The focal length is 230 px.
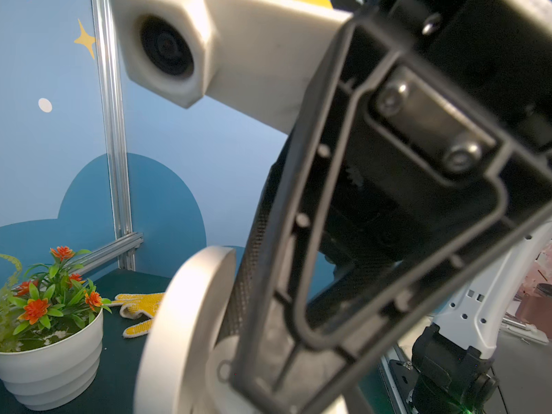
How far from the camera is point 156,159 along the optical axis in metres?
0.640

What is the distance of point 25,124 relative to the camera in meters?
0.433

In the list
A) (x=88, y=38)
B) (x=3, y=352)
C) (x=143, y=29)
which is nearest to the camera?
(x=143, y=29)

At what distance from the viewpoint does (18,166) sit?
422 millimetres

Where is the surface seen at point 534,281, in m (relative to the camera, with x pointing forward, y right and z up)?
(0.614, 0.661, -0.178)

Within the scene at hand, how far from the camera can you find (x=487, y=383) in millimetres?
295

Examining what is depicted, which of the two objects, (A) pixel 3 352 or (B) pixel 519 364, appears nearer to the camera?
(A) pixel 3 352

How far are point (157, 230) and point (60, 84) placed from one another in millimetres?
373

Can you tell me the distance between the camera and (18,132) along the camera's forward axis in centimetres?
42.1

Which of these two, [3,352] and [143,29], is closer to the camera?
[143,29]

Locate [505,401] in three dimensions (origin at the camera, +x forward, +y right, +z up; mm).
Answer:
(422, 428, -336)

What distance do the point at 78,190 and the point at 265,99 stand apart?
2.124 ft

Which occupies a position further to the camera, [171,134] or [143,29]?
[171,134]

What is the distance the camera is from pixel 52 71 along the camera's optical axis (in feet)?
1.562

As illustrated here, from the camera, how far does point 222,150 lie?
0.623m

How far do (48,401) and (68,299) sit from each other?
0.130 m

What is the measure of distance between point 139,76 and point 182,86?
0.74 inches

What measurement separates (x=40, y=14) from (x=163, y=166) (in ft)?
1.075

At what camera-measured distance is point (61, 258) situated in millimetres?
314

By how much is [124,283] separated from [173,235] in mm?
175

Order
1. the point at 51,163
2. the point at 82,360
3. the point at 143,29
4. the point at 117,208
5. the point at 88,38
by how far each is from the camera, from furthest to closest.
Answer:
the point at 117,208 → the point at 88,38 → the point at 51,163 → the point at 82,360 → the point at 143,29

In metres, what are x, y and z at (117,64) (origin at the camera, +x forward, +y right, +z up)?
(0.589, -0.393, 0.325)

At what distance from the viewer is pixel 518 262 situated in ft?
0.970
